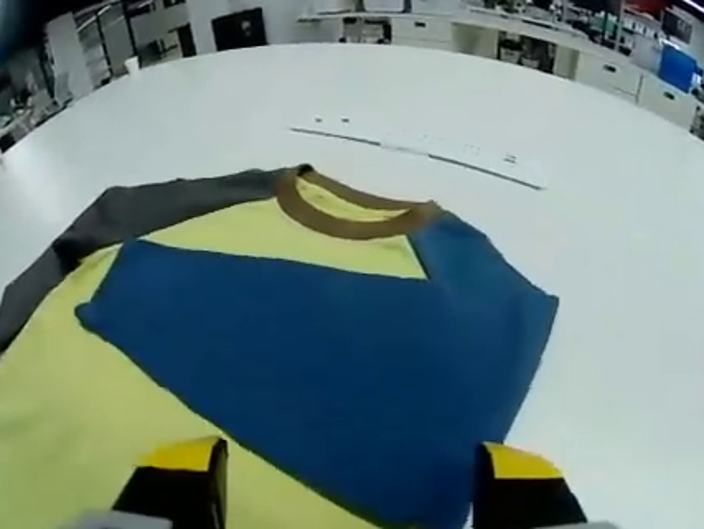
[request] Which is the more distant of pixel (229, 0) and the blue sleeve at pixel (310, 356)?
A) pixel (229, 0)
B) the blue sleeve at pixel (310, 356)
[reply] A)
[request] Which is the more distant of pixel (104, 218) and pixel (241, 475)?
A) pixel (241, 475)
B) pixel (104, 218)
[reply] B)
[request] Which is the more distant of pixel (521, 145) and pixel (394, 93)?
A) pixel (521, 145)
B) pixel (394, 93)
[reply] B)
